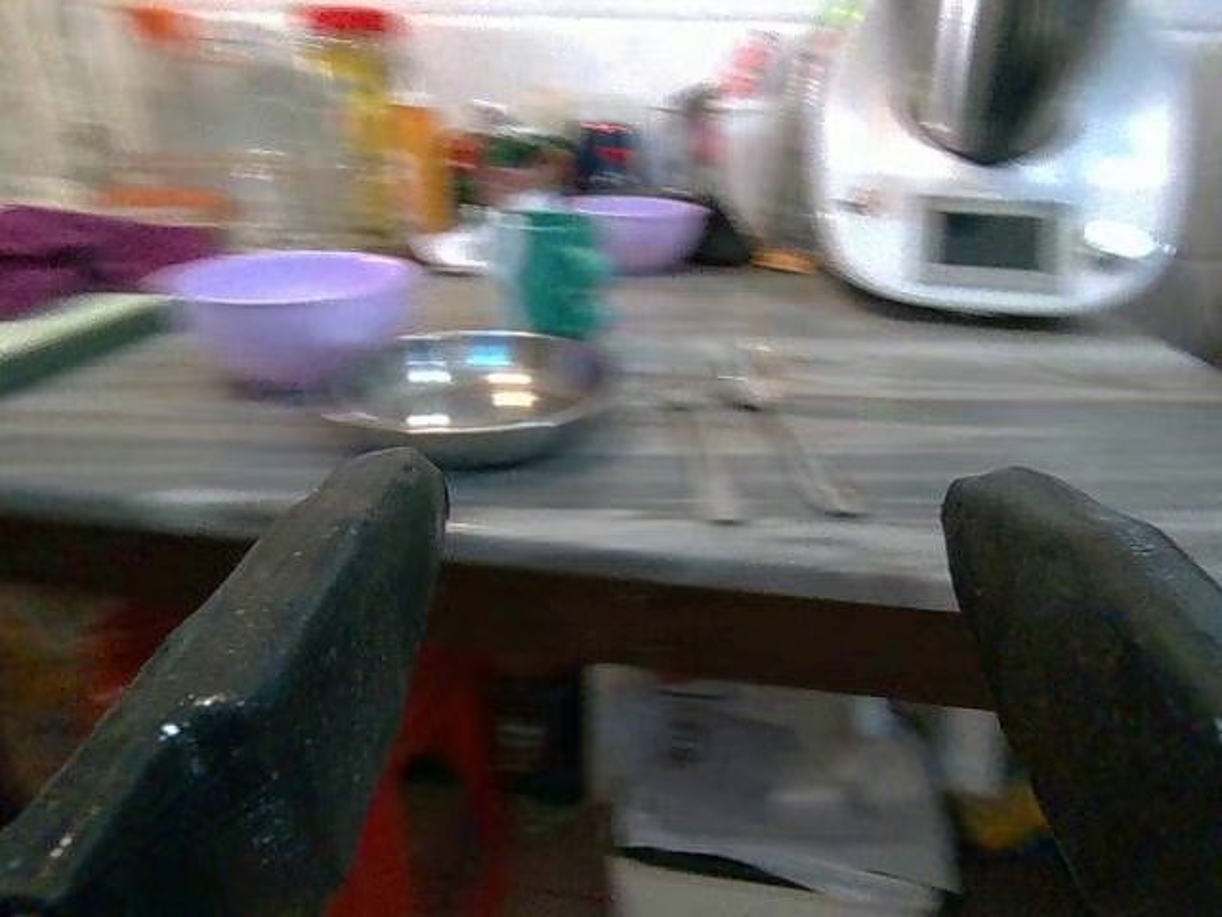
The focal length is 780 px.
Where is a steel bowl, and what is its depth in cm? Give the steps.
Position in the image: (482, 400)
Endpoints: (331, 399), (610, 399)
Size in pixels = 610 - 331 = 279 px
Physical size ≈ 15.3 cm
Distance from the camera = focal length · physical size / size in pixels = 780 · 15.3 / 279 = 42.8 cm
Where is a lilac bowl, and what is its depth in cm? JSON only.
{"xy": [646, 234], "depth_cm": 78.3}
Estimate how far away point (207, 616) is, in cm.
6.3
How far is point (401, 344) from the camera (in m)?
0.47
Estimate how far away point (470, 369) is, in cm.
47.2
